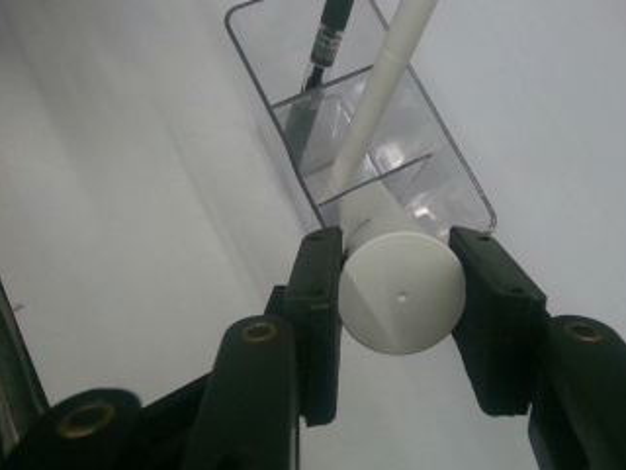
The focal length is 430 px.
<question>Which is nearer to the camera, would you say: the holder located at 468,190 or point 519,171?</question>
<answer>holder located at 468,190</answer>
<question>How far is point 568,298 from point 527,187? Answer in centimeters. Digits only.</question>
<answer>7.6</answer>
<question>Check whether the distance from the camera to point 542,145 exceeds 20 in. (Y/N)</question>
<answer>N</answer>
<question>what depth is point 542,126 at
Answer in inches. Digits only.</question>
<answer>11.0</answer>
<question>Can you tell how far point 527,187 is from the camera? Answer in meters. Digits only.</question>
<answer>0.270</answer>
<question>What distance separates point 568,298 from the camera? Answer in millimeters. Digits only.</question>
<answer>255</answer>
